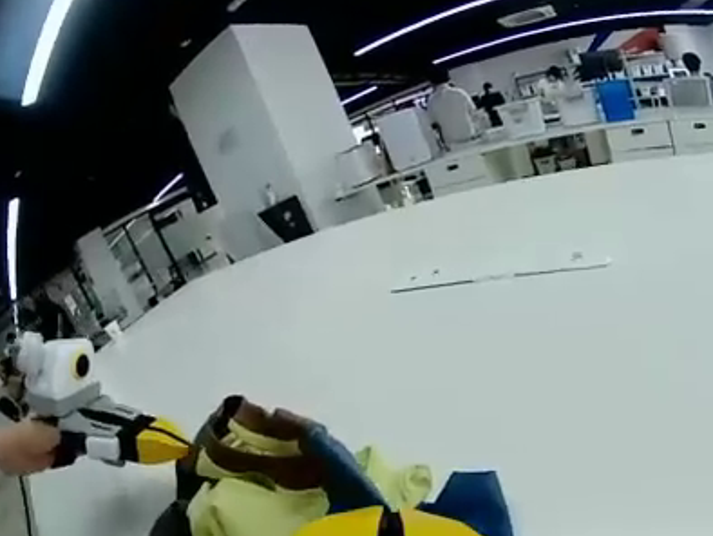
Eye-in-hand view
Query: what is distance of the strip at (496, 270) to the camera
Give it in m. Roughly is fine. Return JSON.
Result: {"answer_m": 0.46}
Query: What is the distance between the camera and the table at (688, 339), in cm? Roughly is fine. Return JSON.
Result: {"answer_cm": 21}
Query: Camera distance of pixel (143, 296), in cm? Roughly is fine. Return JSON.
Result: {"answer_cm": 549}
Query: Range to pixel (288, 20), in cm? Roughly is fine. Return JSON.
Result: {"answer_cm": 347}
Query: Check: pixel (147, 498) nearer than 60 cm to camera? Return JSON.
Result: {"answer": true}
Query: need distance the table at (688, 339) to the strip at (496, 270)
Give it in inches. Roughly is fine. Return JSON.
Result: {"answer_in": 11}
